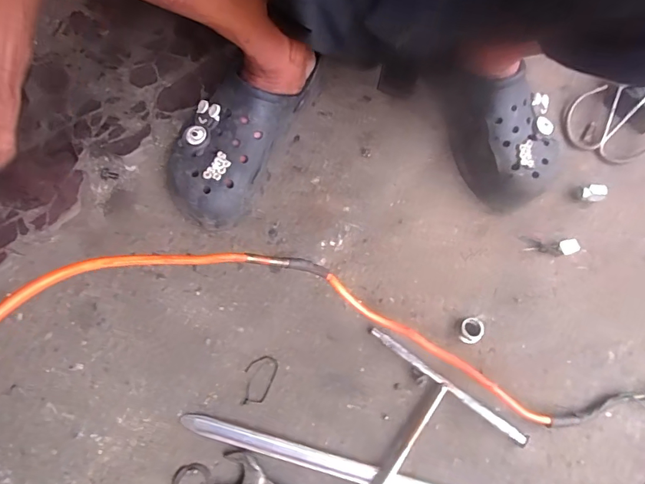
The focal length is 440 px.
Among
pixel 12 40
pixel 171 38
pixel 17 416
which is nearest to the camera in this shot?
pixel 12 40

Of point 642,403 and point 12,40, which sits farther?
point 642,403

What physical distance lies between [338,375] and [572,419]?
223mm

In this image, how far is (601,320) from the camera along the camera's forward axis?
479 millimetres

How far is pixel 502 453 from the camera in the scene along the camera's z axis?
42.0 cm

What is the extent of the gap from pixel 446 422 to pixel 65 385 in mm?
365

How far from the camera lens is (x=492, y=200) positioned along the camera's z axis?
1.652 ft

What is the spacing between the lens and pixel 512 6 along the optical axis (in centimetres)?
29.3

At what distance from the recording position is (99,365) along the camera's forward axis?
411 millimetres

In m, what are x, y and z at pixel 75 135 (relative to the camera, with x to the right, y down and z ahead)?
(-0.276, -0.118, 0.476)

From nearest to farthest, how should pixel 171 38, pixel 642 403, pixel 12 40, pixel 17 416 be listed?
pixel 12 40 → pixel 17 416 → pixel 642 403 → pixel 171 38

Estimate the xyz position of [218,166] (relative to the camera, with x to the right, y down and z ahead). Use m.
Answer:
(-0.102, -0.073, 0.424)

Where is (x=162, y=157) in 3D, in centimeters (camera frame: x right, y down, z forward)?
(-17.9, -9.4, 48.0)

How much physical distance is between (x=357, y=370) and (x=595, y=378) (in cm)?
23.6

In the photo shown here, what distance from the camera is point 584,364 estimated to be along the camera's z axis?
45.9cm

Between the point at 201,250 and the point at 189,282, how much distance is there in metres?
0.037

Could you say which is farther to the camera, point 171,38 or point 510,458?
point 171,38

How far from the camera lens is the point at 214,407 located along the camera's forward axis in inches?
16.58

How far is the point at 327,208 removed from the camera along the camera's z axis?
18.94 inches

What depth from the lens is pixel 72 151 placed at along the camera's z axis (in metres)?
0.480

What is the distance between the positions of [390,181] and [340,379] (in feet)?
0.747

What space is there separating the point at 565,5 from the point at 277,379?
373 mm

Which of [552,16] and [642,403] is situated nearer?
[552,16]
